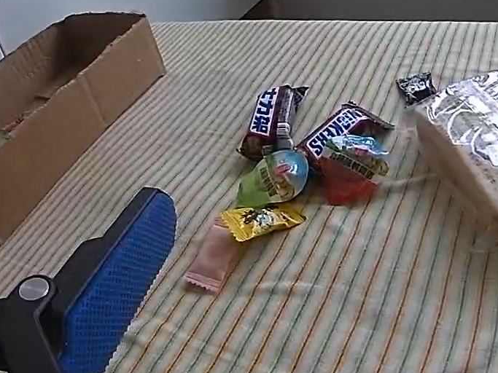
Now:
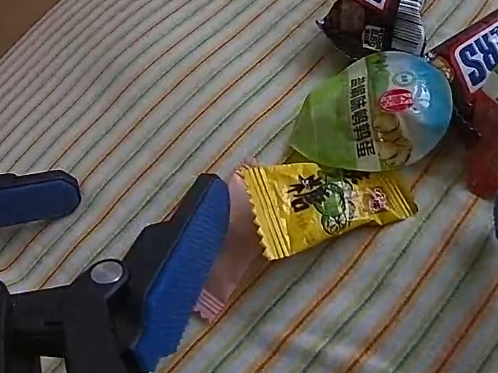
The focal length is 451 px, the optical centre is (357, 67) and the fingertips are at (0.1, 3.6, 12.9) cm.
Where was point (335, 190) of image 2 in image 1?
[263, 213]
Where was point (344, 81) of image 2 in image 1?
[256, 171]
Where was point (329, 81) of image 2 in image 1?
[249, 174]
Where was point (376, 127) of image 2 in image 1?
[275, 182]
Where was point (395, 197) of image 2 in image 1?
[293, 214]
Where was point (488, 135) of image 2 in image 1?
[330, 175]
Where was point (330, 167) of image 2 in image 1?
[258, 206]
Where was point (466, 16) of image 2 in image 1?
[316, 130]
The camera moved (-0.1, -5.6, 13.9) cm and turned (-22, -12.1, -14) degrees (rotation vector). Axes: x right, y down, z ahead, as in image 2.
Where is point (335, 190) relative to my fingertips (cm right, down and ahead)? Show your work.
In image 1: (263, 213)
Lens distortion: small
Corrected for the turn = (263, 213) rotated by (22, 12.1, 14) degrees = (352, 21)
Shift in y = 21 − 190 = -169 px
Pixels from centre = 21 − 67 = -46 px
Depth = (focal length × move down − pixels from centre × move ahead) / shift = (451 × (-5.6) − (-46) × 13.9) / (-169) = (-2525.6 − (-639.4)) / (-169) = -1886.2 / (-169) = 11.2 cm
Right of the camera = (x − centre x) × depth / focal length = (335 − 357) × 11.2 / 451 = -0.5 cm
Down from the camera = (y − centre y) × depth / focal length = (190 − 67) × 11.2 / 451 = 3.1 cm
Offset = (right, down, depth) − fingertips = (-0.5, 3.1, 11.2) − (0.1, 3.6, 12.9) = (-0.6, -0.5, -1.7) cm
Between the fingers? yes
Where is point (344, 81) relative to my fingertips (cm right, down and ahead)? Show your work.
In image 1: (256, 171)
Lens distortion: small
Corrected for the turn = (256, 171) rotated by (22, 12.1, 14) degrees = (353, -19)
Shift in y = -19 − 81 = -100 px
Pixels from centre = -19 − 67 = -86 px
Depth = (focal length × move down − pixels from centre × move ahead) / shift = (451 × (-5.6) − (-86) × 13.9) / (-100) = (-2525.6 − (-1195.4)) / (-100) = -1330.2 / (-100) = 13.3 cm
Right of the camera = (x − centre x) × depth / focal length = (344 − 357) × 13.3 / 451 = -0.4 cm
Down from the camera = (y − centre y) × depth / focal length = (81 − 67) × 13.3 / 451 = 0.4 cm
Offset = (right, down, depth) − fingertips = (-0.4, 0.4, 13.3) − (0.1, 3.6, 12.9) = (-0.5, -3.2, 0.4) cm
Between the fingers? no
